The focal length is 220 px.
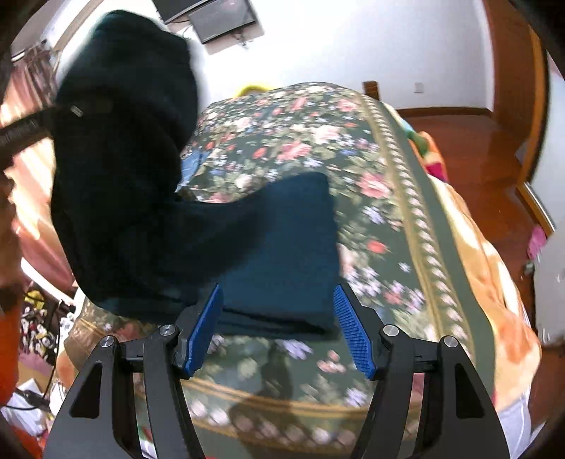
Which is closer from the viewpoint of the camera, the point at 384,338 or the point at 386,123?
the point at 384,338

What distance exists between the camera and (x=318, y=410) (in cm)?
11.5

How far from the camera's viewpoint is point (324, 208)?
24.3 cm

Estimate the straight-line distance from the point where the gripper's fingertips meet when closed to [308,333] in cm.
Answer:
6.5

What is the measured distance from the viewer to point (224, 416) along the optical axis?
0.395ft

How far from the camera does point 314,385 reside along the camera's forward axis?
13.2 cm

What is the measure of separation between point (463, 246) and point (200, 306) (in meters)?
0.282

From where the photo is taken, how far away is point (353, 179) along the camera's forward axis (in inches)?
12.22

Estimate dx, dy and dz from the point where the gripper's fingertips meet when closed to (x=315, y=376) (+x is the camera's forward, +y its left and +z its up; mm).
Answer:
(9, -28, -71)

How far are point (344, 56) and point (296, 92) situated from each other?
3.292ft

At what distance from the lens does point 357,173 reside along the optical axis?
31.7 cm

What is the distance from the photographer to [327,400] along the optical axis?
120 millimetres

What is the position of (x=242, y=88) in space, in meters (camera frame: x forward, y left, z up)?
(1.280, 0.246, 1.037)

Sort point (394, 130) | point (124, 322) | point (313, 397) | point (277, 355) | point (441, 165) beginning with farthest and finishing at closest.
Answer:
point (394, 130)
point (441, 165)
point (124, 322)
point (277, 355)
point (313, 397)

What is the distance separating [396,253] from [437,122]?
174.6 centimetres

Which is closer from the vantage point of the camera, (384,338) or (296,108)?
(384,338)

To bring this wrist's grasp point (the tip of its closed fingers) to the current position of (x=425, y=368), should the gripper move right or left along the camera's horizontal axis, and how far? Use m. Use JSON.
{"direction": "right", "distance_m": 0.055}

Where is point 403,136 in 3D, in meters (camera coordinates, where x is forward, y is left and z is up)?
(0.330, -0.237, 0.186)

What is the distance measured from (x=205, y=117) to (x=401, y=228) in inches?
31.27

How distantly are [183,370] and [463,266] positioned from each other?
10.82 inches

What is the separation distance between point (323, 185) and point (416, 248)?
137 millimetres

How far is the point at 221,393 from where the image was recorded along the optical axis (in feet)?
0.443

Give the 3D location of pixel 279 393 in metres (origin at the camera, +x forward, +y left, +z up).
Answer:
(0.131, -0.002, -0.118)

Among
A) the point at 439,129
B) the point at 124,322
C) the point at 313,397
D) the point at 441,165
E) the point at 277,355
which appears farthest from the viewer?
the point at 439,129

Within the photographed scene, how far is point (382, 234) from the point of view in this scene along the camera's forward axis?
23.9 centimetres

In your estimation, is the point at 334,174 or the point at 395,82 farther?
the point at 395,82

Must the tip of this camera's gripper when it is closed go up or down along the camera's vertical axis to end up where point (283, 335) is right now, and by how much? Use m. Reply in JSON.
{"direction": "down", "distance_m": 0.048}
